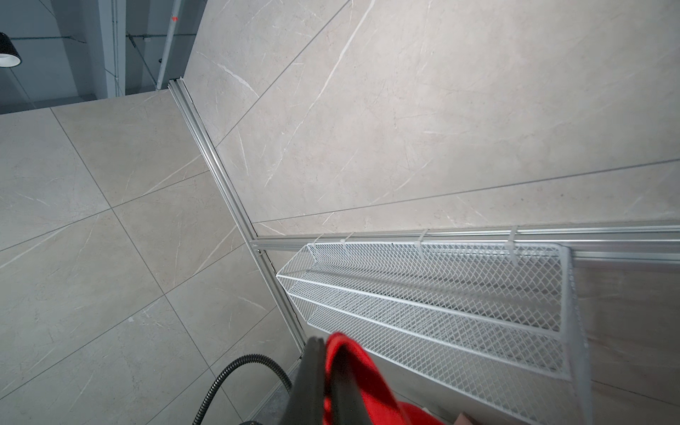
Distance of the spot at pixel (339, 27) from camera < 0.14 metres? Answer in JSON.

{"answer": false}

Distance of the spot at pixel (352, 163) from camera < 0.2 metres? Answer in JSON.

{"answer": false}

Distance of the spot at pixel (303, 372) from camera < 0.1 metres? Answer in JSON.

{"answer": true}

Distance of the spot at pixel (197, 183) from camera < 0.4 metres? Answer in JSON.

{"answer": false}

